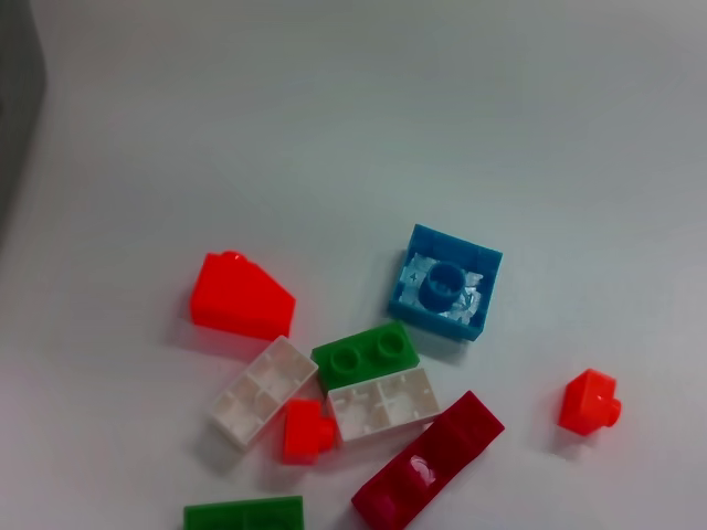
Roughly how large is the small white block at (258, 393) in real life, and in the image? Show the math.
Real size ≈ 3.1 cm
Opposite edges: (224, 432), (297, 351)
Size in the image = √((297 - 224)² + (432 - 351)²) = 109 px
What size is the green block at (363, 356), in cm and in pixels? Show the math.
Real size ≈ 2.9 cm
Opposite edges: (318, 372), (409, 342)
Size in the image = √((409 - 318)² + (372 - 342)²) = 96 px
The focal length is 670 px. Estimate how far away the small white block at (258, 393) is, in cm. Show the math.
Distance from the camera = focal length · real size / size in the image = 670 · 3.1 / 109 = 19.1 cm
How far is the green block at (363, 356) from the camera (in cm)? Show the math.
Distance from the camera = focal length · real size / size in the image = 670 · 2.9 / 96 = 20.2 cm
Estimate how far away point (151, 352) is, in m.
0.21
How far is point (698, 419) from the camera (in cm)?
22.0
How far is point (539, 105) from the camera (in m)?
0.27
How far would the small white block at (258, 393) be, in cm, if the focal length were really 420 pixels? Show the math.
Distance from the camera = focal length · real size / size in the image = 420 · 3.1 / 109 = 11.9 cm
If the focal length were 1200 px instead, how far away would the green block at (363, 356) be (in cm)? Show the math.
Distance from the camera = focal length · real size / size in the image = 1200 · 2.9 / 96 = 36.2 cm
